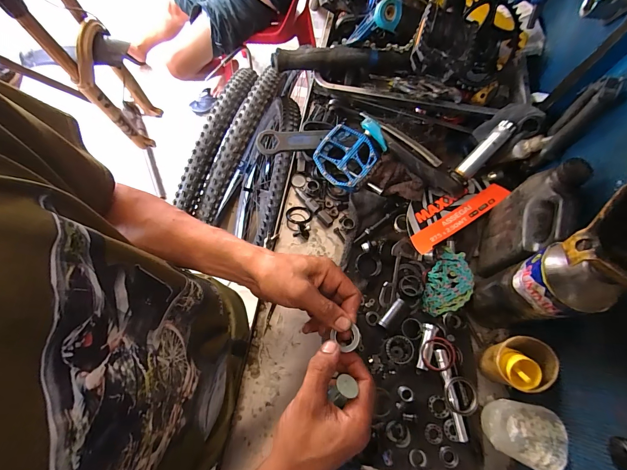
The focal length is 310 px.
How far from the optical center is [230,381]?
1.424 ft

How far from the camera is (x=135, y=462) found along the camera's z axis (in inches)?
9.43

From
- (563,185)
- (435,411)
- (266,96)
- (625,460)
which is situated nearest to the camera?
(625,460)

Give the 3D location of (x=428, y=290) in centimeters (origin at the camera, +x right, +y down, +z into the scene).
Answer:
(19.6, 9.5, 53.5)

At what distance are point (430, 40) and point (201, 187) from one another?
66.4 cm

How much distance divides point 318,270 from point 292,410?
0.137 metres

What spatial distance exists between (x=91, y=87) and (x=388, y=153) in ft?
2.842

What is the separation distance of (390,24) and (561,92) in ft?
0.945

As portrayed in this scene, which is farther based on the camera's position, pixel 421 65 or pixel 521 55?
pixel 521 55

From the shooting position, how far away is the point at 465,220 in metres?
0.552

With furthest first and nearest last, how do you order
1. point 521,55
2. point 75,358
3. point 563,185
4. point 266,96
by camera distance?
point 266,96
point 521,55
point 563,185
point 75,358

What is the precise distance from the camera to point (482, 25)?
524mm

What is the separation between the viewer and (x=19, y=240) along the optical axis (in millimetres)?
181

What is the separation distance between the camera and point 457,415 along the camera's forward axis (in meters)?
0.461

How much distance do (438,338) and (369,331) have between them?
10.8 cm

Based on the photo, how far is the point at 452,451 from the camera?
45.6cm

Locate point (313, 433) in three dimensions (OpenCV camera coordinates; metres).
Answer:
(0.000, 0.173, 0.270)

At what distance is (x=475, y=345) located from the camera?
51.5 centimetres

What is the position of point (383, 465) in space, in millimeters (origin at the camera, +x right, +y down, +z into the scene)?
(102, 336, 452)

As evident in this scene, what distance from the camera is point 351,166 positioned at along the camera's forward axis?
62.3 centimetres

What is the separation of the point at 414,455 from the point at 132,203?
52.8 centimetres

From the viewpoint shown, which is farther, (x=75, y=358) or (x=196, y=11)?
(x=196, y=11)

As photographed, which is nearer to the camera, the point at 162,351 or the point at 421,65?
the point at 162,351
